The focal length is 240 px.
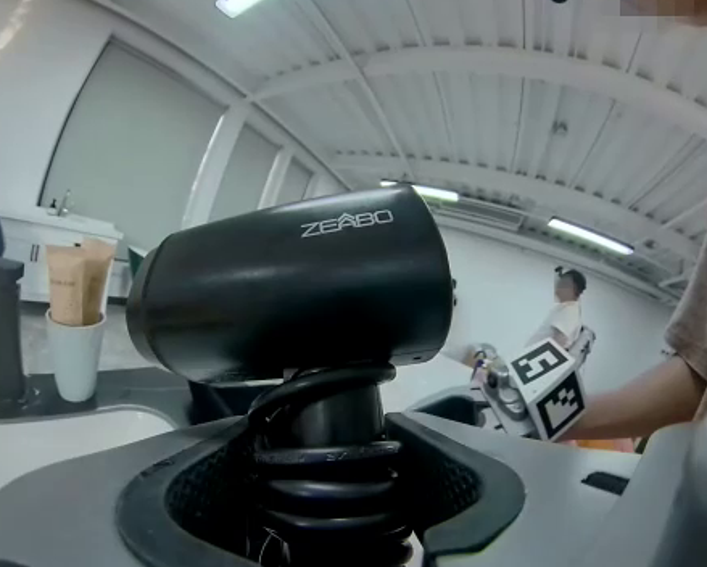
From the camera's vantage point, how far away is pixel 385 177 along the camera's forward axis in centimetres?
421.9

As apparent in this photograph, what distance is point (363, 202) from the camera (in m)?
0.099

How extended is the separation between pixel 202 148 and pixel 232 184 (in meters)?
0.627

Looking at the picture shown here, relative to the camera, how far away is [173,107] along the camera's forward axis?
192.4cm

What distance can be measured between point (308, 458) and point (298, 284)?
0.065 metres

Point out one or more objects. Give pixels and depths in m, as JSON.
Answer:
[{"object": "hair dryer", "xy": [295, 289], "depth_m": 0.087}]

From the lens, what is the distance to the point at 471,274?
4.289 metres

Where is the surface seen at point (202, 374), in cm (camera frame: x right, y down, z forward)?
(-6.9, 4.2, 9.5)

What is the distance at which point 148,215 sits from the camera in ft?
6.886

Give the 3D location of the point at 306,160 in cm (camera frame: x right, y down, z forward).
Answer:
(-74.8, -210.2, 385.5)

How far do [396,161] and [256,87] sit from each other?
7.182ft

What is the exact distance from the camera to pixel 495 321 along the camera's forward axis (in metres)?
4.094

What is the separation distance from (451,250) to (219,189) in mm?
3957

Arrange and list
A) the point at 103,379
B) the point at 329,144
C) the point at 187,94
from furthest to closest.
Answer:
the point at 329,144 > the point at 187,94 > the point at 103,379

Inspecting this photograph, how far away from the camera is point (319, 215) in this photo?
0.097 meters

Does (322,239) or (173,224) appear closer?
(322,239)

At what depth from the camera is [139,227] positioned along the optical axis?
203.5 centimetres

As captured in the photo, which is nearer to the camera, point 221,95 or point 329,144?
point 221,95
